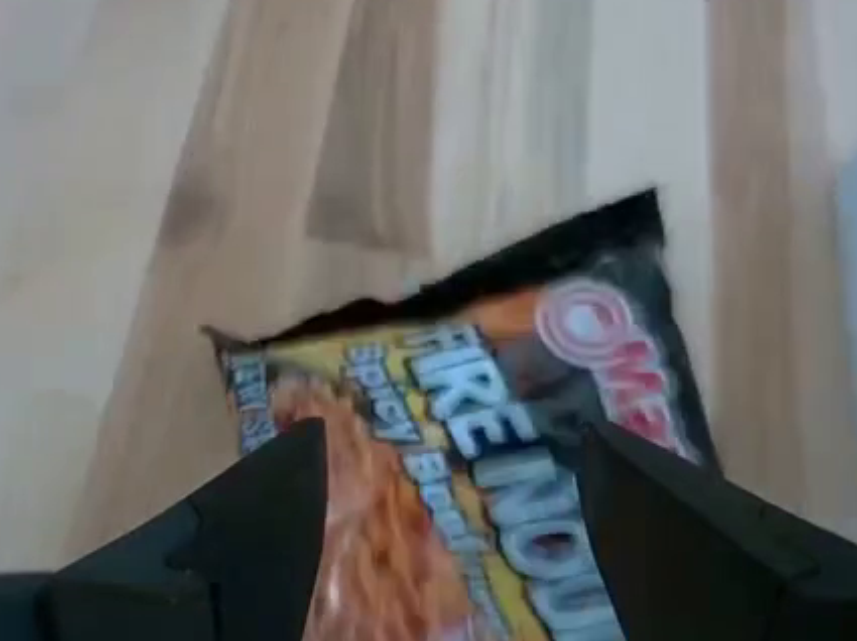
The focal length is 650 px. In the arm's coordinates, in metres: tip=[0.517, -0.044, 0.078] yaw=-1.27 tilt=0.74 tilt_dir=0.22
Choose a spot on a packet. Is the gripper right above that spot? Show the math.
Packet: pixel (470, 444)
Where the gripper would land: (430, 482)
Offset right in the picture ~ 0.009 m
Offset up in the picture ~ 0.008 m
Picture right, in the arm's axes = (cos(yaw), sin(yaw)) = (cos(-1.27), sin(-1.27)) = (0.296, -0.955)
Picture up, in the arm's axes = (-sin(yaw), cos(yaw)) = (0.955, 0.296)
Move = offset right * picture right + offset up * picture up = 0.009 * (0.296, -0.955) + 0.008 * (0.955, 0.296) = (0.010, -0.006) m
New position = tip + move = (0.517, -0.044) + (0.010, -0.006) = (0.527, -0.050) m
Length of the move = sqrt(0.010**2 + (-0.006)**2) = 0.012 m
Lined up (within 0.02 m)? 0.012 < 0.02, so yes
